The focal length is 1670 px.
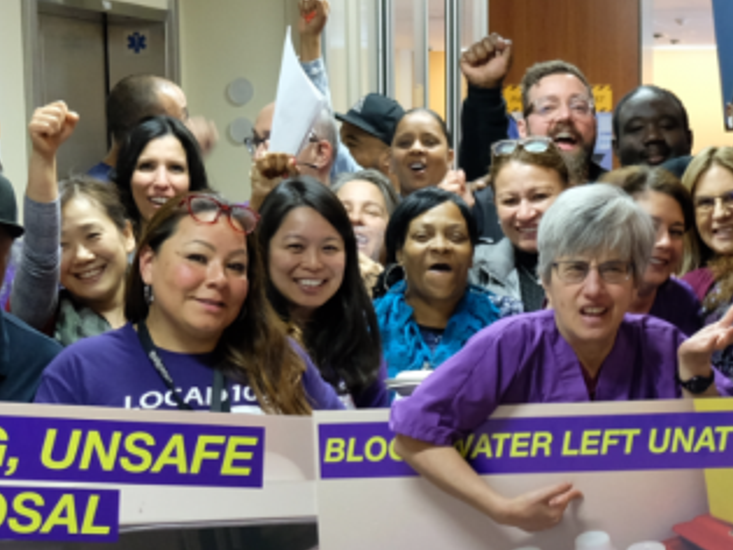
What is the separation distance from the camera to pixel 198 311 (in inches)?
123

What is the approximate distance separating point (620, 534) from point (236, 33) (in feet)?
26.1

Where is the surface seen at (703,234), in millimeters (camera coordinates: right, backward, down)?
(825, -4064, -105)

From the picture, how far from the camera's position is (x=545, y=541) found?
2.71 meters

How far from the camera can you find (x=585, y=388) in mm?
2885

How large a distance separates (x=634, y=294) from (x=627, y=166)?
1.94m

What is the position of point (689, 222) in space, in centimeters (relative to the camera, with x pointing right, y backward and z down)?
(82, -421, -14)

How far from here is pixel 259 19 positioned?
1030cm

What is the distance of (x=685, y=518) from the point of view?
8.74 ft

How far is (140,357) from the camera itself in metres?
3.17

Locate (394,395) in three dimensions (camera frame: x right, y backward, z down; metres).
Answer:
(0.06, -3.47, 0.24)

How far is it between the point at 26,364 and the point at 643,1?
1396 cm

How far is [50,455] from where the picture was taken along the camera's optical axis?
2.83m

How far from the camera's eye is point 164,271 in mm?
3150

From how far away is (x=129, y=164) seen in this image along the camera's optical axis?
4791mm
